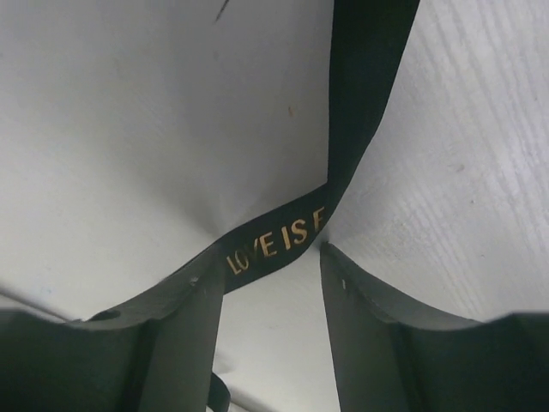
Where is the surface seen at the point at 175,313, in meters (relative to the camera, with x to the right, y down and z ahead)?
(-0.022, 0.023, 0.075)

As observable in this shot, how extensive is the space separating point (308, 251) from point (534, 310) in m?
0.120

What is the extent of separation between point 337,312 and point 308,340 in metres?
0.115

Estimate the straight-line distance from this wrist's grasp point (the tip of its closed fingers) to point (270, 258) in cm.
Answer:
0.4

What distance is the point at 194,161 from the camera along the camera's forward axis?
0.412 ft

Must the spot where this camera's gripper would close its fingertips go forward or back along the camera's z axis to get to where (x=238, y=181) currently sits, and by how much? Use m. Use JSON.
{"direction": "back", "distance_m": 0.020}

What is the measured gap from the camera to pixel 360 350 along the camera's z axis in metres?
0.080

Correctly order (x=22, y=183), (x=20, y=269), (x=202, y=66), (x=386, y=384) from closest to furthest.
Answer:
(x=386, y=384)
(x=202, y=66)
(x=22, y=183)
(x=20, y=269)

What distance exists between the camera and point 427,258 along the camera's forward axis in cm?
14.8

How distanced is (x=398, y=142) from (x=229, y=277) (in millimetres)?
98

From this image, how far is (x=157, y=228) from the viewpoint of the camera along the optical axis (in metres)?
0.155

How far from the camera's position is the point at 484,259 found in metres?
0.145

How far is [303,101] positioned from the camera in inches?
4.13

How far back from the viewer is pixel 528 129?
10.3 cm

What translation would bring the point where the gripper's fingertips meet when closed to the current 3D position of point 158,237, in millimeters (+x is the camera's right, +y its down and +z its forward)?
(-54, -5, 9)

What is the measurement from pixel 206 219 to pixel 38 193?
0.076 metres

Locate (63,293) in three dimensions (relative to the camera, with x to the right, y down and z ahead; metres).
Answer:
(-0.133, 0.052, 0.208)

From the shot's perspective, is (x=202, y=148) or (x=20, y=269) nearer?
(x=202, y=148)

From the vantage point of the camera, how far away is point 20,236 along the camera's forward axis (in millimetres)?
171

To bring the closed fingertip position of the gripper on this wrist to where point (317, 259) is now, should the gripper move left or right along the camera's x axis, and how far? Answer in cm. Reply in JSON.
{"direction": "right", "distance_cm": 2.1}

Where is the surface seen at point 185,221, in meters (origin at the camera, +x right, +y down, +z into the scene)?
(-0.040, 0.005, 0.149)

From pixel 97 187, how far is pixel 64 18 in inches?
2.58

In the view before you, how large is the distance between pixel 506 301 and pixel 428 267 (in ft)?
0.162

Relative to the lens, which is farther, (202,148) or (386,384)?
(202,148)

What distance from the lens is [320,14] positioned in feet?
0.288

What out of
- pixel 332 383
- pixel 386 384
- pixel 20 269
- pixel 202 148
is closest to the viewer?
pixel 386 384

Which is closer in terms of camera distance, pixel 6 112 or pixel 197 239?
pixel 6 112
